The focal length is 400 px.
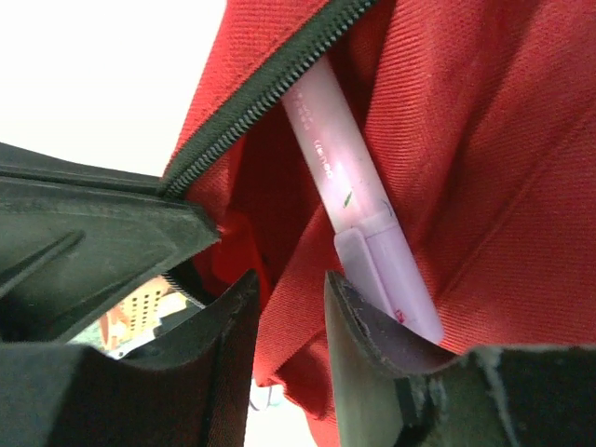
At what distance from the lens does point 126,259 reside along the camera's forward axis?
0.379ft

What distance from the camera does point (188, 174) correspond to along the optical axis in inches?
4.19

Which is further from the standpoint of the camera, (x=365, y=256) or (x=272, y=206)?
(x=272, y=206)

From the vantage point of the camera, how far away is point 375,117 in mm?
119

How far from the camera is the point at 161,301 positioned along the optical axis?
41.5cm

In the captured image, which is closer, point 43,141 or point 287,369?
point 287,369

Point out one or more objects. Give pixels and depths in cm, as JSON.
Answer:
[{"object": "pink pen", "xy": [334, 158], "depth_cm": 12.2}]

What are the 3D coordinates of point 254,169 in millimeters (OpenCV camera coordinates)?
(-16, -20, 149)

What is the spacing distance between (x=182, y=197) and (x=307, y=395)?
0.393 feet

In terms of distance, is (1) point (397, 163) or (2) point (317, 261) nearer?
(1) point (397, 163)

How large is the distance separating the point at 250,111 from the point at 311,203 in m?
0.07

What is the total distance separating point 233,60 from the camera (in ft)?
0.31

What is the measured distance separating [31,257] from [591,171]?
0.497 feet

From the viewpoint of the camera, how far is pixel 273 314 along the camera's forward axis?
164mm

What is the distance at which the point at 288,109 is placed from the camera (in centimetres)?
12.6

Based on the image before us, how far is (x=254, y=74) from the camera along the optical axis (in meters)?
0.09

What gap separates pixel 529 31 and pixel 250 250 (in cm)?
11.6

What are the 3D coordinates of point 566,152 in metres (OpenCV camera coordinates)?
(0.071, -0.019, 0.107)
